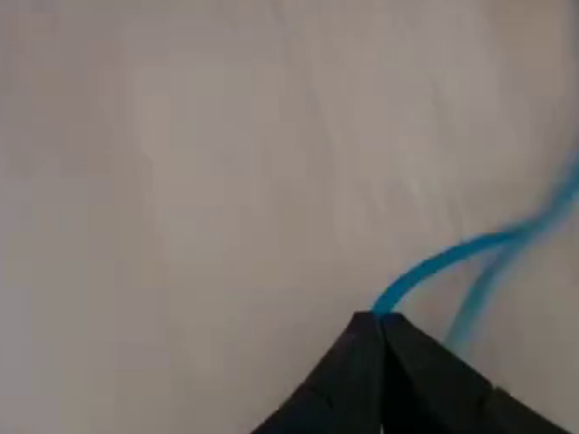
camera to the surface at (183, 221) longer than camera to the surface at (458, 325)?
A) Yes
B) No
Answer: A) Yes
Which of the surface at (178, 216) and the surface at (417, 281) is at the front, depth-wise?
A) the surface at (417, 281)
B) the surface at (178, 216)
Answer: A) the surface at (417, 281)
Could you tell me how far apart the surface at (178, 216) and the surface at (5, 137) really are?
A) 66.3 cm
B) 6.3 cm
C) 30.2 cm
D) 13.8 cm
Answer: B) 6.3 cm
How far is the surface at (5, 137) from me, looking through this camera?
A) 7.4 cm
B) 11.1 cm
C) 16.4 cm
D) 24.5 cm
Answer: C) 16.4 cm
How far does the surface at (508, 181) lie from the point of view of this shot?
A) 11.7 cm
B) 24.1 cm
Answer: A) 11.7 cm
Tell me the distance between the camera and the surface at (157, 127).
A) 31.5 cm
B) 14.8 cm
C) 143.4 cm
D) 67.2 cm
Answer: B) 14.8 cm
